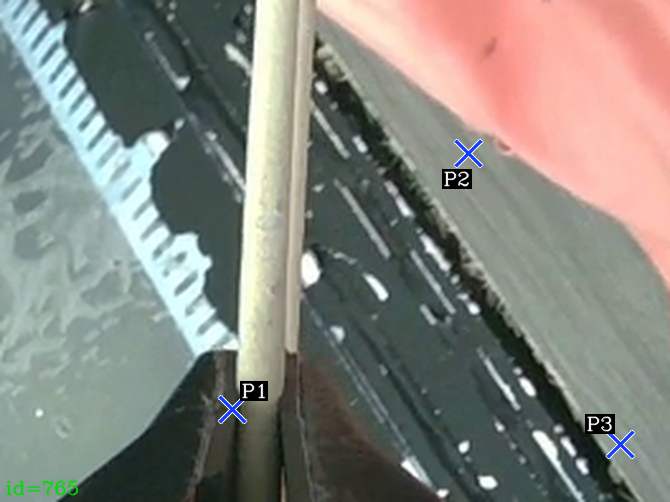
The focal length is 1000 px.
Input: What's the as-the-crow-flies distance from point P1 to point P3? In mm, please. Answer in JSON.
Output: {"result_mm": 274}
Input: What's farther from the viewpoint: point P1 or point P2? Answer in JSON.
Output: {"result": "point P2"}
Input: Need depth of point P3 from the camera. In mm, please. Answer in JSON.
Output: {"result_mm": 364}
